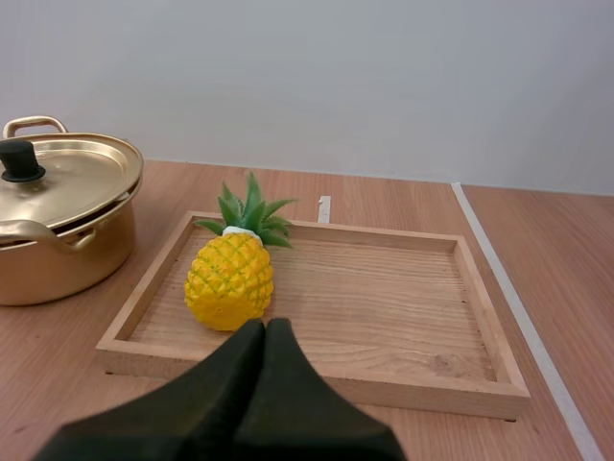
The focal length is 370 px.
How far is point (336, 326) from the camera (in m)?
0.27
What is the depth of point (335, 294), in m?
0.30
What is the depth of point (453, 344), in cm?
26.1
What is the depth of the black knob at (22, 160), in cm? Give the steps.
Actual size ≈ 3.1 cm
Endpoints: (22, 140), (22, 181)
Size in the image = 181 − 140 = 41 px
Depth = focal length × actual size ÷ size in the image = 370 × 3.1 ÷ 41 = 28.0 cm
